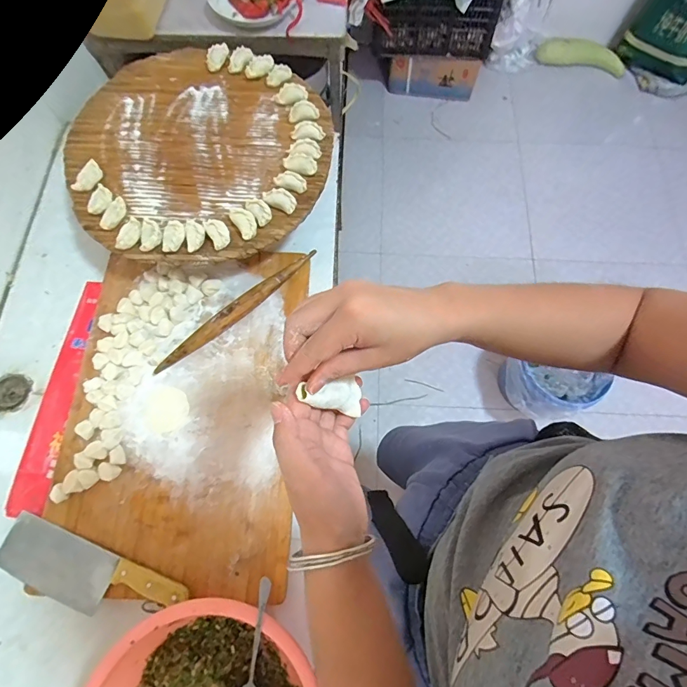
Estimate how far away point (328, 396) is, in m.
0.312
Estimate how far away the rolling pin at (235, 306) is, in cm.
68.3
